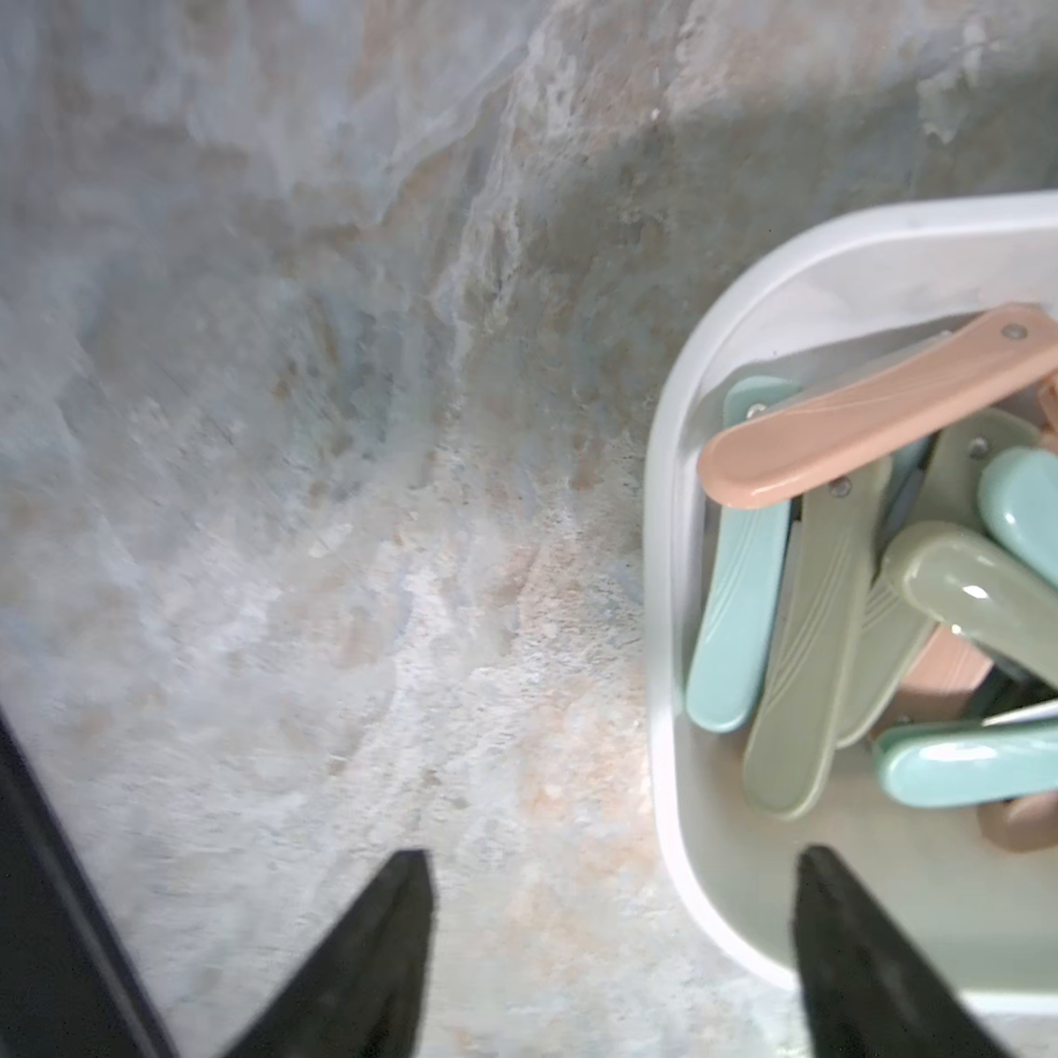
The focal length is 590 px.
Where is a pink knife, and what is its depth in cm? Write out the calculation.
Pixel: (884, 407)
Opposite edges: (869, 370), (903, 446)
Span in pixels = √((903 - 869)² + (446 - 370)²) = 83 px
True span ≈ 2.1 cm
Distance = focal length · true span / span in pixels = 590 · 2.1 / 83 = 14.9 cm
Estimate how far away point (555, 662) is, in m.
0.200
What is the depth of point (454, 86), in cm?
17.1
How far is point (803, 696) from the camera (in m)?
0.164
